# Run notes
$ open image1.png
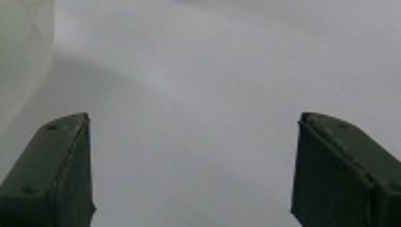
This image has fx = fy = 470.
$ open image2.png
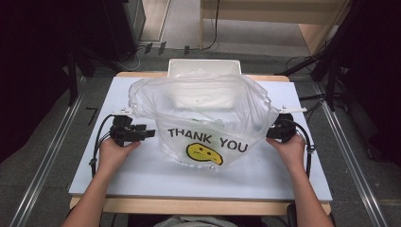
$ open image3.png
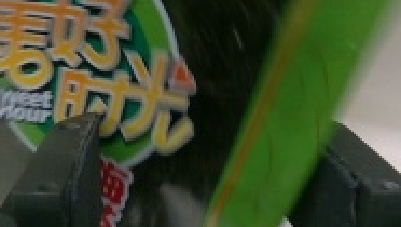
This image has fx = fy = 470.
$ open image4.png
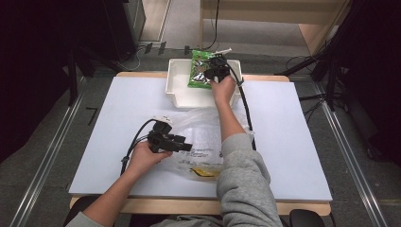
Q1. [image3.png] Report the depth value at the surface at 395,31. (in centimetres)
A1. Looking through the camera, the surface at 395,31 is about 12.1 cm away.

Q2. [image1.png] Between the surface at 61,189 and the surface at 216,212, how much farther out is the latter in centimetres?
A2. The depth of the surface at 216,212 minus the depth of the surface at 61,189 comes out to 7.6 cm.

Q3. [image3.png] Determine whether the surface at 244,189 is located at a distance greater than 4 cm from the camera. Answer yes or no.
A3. yes

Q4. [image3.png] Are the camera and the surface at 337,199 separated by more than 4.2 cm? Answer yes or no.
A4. yes

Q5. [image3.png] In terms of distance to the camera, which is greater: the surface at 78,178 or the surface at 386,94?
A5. Depth comparison of the surface at 78,178 and the surface at 386,94: the farther is the surface at 386,94.

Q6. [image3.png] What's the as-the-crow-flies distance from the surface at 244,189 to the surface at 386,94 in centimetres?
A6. Going straight from the surface at 244,189 to the surface at 386,94 covers 7.2 cm.

